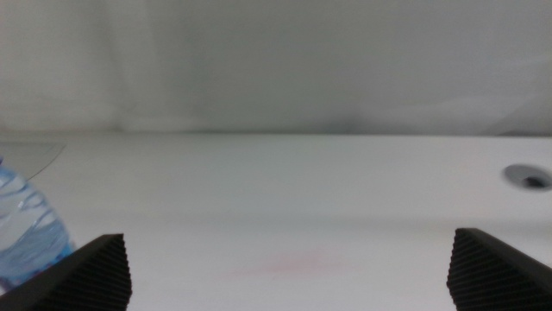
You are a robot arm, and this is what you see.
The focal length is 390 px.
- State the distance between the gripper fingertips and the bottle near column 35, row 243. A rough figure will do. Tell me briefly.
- Straight-line range from the fingertips to the bottle near column 35, row 243: 0.28 m.
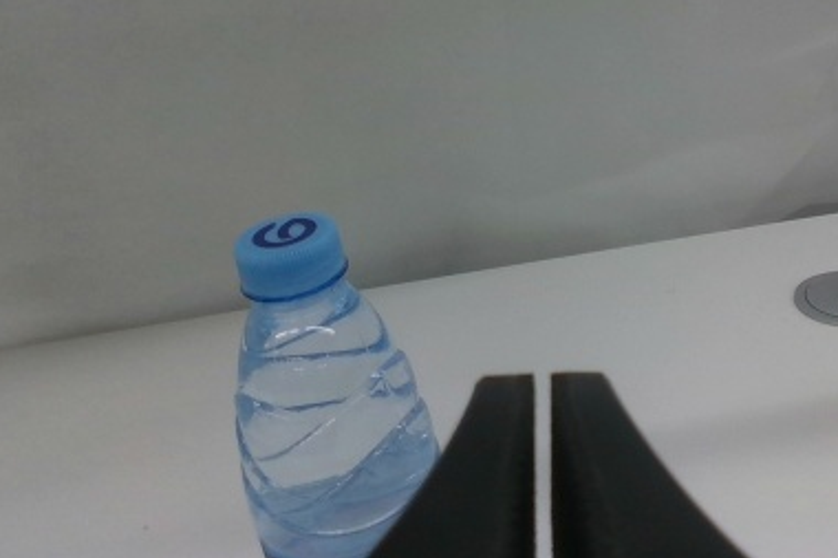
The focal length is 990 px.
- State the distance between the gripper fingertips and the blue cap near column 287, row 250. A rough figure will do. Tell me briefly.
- Straight-line range from the fingertips to the blue cap near column 287, row 250: 0.17 m.
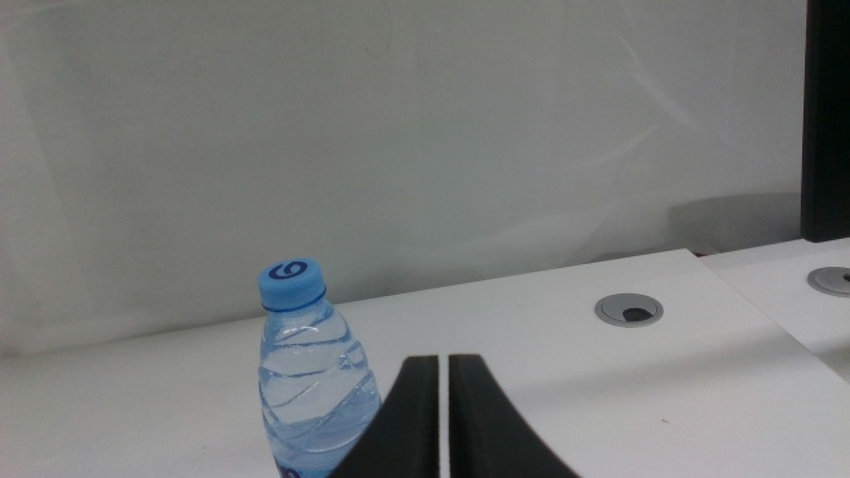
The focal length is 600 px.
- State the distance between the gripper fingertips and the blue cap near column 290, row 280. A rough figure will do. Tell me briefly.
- Straight-line range from the fingertips to the blue cap near column 290, row 280: 0.17 m.
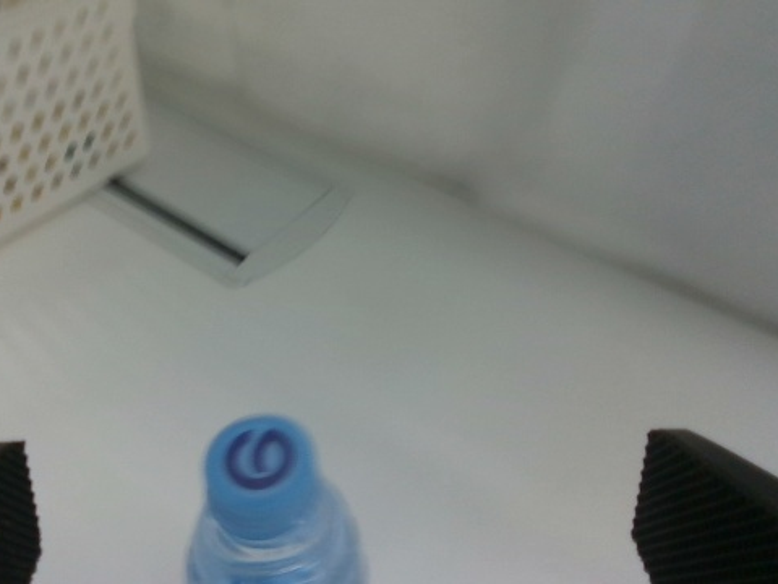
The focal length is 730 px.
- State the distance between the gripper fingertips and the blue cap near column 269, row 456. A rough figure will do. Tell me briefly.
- Straight-line range from the fingertips to the blue cap near column 269, row 456: 0.12 m.
